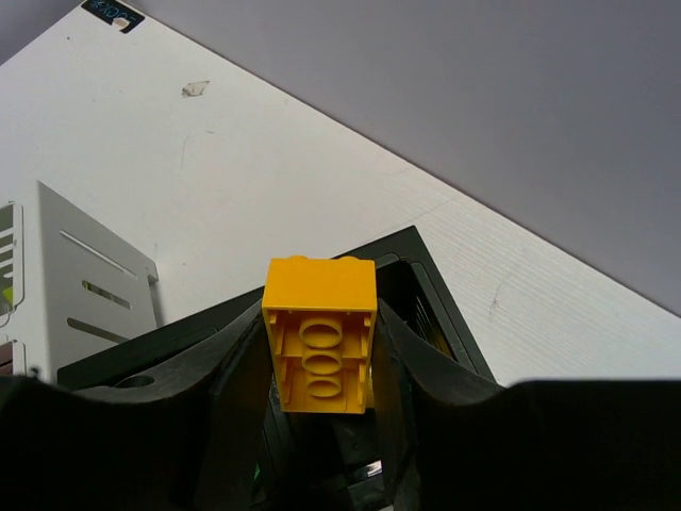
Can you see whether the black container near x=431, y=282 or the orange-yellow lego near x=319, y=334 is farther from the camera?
The black container.
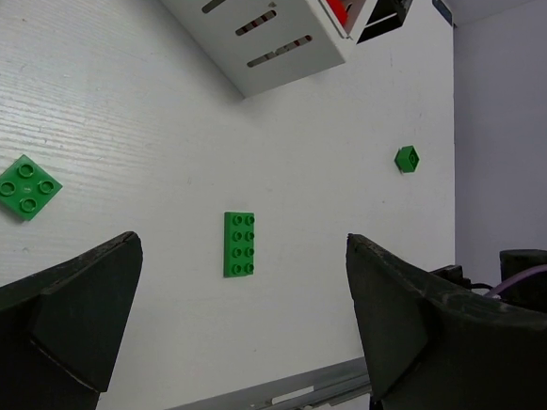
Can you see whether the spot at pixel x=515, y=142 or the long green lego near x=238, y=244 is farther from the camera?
The spot at pixel x=515, y=142.
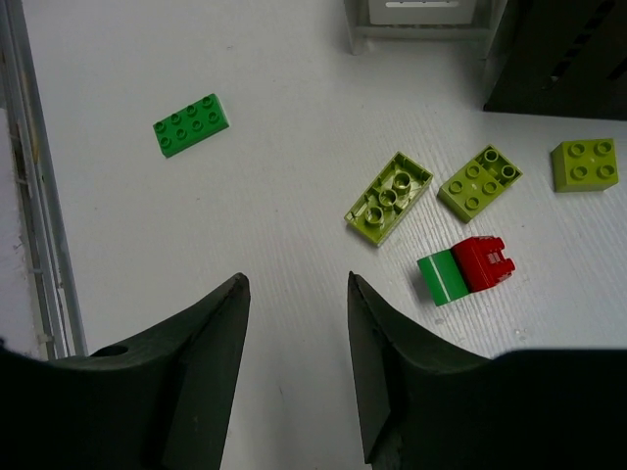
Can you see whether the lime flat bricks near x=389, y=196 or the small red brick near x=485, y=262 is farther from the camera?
The lime flat bricks.
